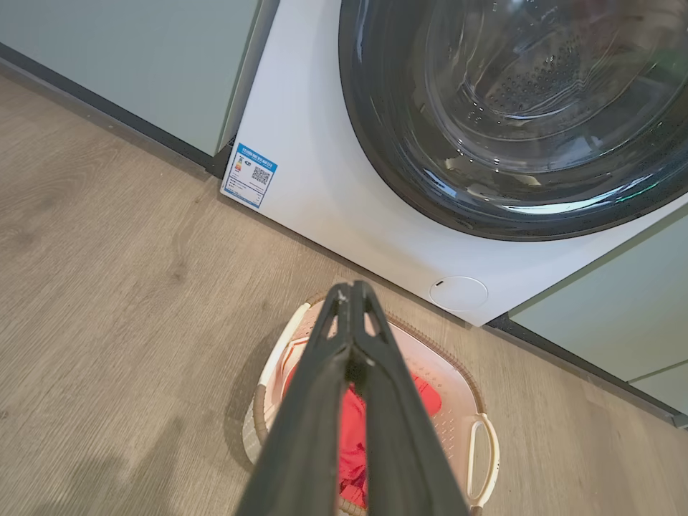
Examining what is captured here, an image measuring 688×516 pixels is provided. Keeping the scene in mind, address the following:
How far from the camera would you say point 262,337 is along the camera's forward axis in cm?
55.5

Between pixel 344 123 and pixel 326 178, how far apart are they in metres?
0.100

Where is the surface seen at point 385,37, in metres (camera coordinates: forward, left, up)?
(0.384, -0.047, 0.249)

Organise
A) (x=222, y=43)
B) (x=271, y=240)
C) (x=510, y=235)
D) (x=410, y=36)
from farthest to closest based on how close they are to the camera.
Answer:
(x=271, y=240)
(x=510, y=235)
(x=222, y=43)
(x=410, y=36)

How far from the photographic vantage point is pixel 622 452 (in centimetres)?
80.4

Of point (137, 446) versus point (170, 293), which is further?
point (170, 293)

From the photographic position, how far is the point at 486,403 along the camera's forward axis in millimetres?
696

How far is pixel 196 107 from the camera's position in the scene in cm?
53.4

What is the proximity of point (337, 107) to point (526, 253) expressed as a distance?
1.277 ft

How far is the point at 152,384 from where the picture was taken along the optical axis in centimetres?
45.3

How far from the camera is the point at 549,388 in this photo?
81.1 centimetres

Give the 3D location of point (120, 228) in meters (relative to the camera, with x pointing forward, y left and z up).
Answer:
(0.551, 0.344, 0.045)

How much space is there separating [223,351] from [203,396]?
66 millimetres

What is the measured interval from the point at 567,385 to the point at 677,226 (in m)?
0.512

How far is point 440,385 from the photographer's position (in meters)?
0.521

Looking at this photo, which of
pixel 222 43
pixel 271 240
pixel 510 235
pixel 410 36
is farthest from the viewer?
pixel 271 240

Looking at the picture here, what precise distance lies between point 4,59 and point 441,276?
90.1 cm

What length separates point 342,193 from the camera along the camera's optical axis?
1.891 feet

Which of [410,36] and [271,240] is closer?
[410,36]

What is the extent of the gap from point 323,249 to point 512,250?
1.160 feet

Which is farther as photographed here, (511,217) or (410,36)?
(511,217)

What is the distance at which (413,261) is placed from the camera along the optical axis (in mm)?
654

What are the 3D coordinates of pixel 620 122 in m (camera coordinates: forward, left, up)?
(0.410, -0.347, 0.170)
